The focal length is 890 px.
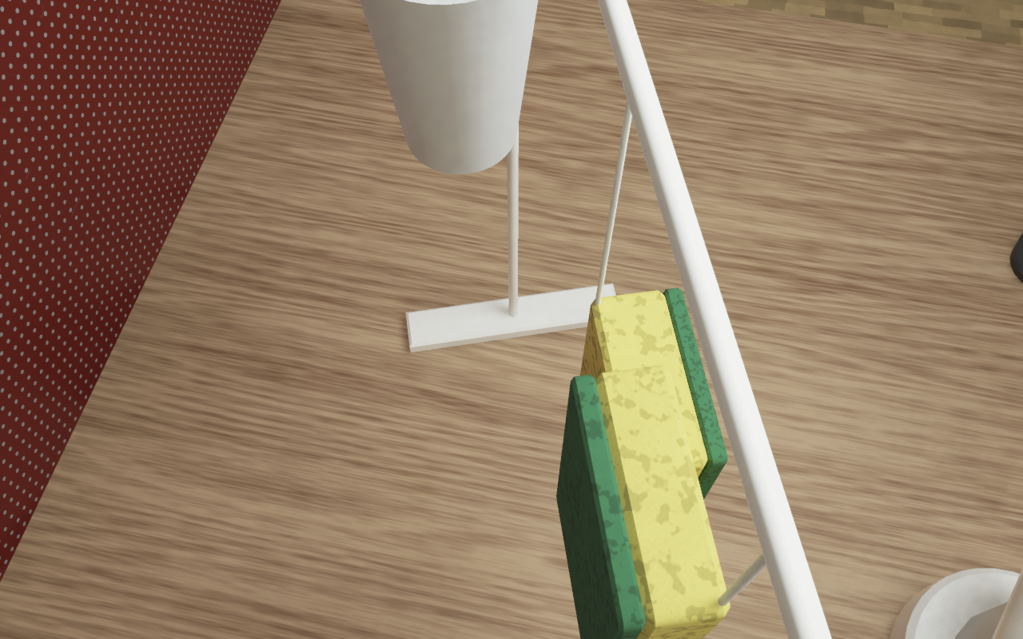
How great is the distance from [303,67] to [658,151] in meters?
0.681

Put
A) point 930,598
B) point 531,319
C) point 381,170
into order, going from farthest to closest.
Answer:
point 381,170 > point 531,319 > point 930,598

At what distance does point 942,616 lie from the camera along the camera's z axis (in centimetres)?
53.6

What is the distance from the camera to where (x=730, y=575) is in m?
0.583

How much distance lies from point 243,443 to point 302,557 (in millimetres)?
96

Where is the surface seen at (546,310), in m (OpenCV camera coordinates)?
(0.026, -0.007, 0.666)

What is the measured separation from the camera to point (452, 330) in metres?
0.659

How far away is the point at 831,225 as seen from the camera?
0.717 meters

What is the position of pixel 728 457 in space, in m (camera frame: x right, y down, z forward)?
(0.153, 0.097, 0.622)

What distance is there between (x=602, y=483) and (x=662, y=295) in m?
0.107

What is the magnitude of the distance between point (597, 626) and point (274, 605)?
40.0cm

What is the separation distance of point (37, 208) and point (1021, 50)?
32.44 inches

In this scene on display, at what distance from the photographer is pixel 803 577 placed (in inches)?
5.74

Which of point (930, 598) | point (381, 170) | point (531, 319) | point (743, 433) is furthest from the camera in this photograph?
point (381, 170)

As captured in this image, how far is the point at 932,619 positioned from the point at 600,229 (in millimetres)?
362

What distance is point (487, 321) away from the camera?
662 millimetres

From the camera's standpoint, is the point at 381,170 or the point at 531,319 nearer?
the point at 531,319

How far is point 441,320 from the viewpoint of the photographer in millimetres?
663

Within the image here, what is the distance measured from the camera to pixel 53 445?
0.613m

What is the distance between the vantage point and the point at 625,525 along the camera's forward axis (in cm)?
20.3

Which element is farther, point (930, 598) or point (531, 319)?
point (531, 319)

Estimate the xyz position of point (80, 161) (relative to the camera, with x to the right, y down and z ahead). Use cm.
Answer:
(-28.5, -10.4, 58.5)

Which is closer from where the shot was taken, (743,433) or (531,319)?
(743,433)
